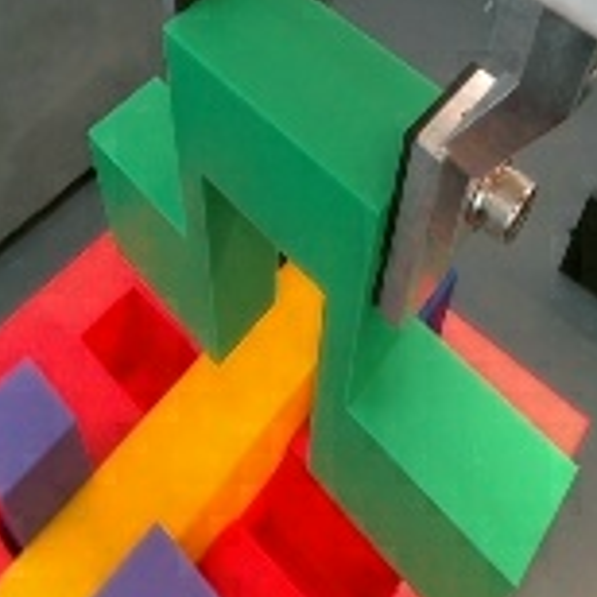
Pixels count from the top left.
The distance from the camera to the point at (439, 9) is 22 in.
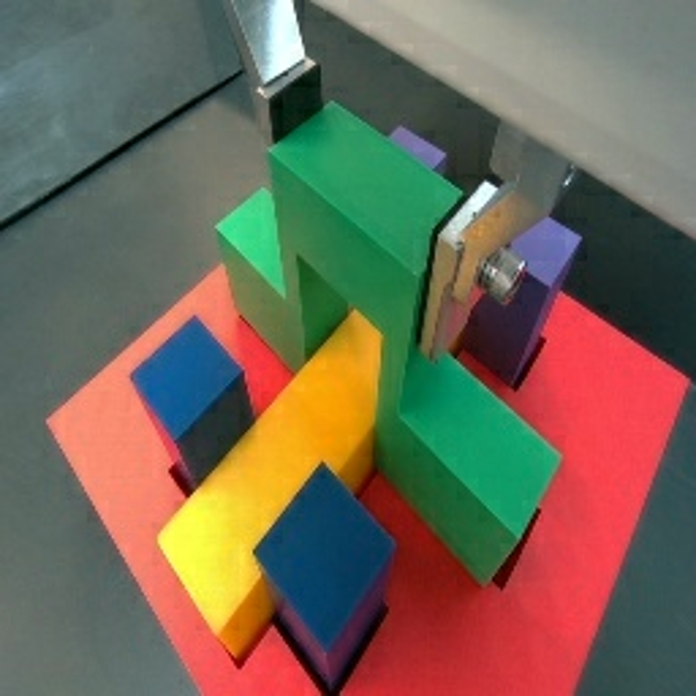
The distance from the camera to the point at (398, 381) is 6 in.
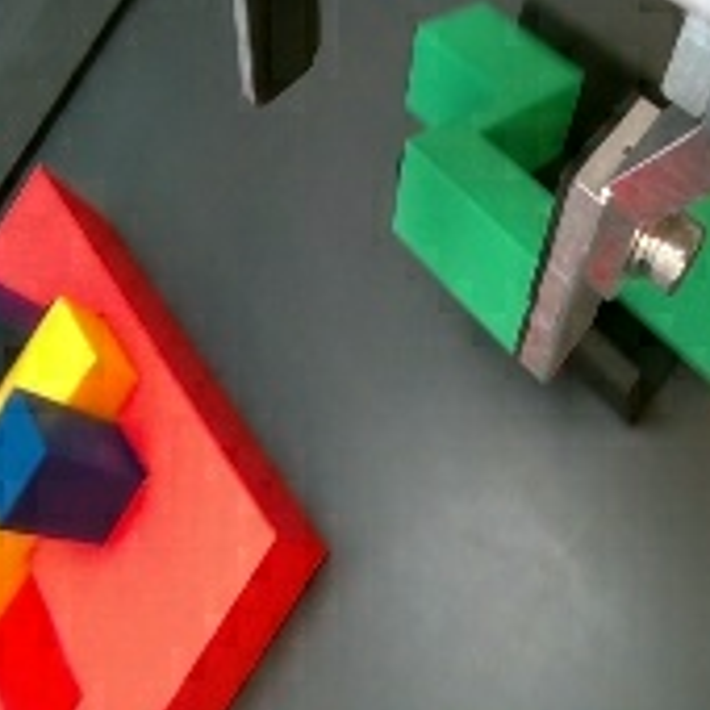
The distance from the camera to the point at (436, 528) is 12 in.
